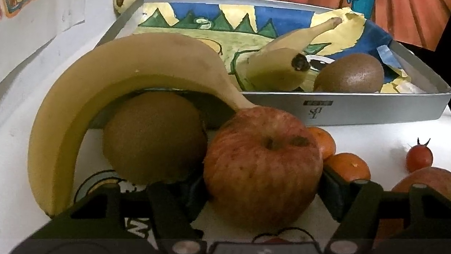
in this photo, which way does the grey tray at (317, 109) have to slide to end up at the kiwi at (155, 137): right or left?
Left.
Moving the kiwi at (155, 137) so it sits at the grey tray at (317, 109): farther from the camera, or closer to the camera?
Farther.
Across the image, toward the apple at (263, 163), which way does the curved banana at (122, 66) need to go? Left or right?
Right.
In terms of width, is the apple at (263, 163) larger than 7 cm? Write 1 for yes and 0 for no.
0
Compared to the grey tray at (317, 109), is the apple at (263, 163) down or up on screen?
Down.
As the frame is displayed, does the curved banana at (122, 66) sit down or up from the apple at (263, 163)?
Up.
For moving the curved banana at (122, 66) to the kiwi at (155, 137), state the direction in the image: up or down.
Down.
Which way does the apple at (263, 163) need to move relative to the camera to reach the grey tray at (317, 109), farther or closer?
Farther.
